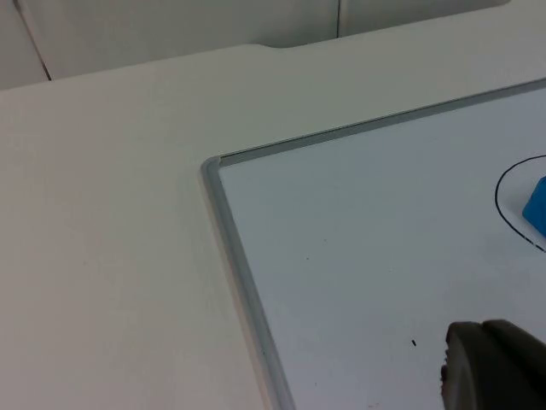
- the point at (x=252, y=246) distance from viewpoint (centimeters): 48.5
- the point at (x=421, y=26) distance to camera (centimeters): 74.0
- deeper of the point at (x=126, y=220) and the point at (x=305, y=121): point at (x=305, y=121)
- viewer distance to the point at (x=338, y=210) (centimeters): 51.0
- camera range to the point at (x=40, y=57) (centimeters): 64.6
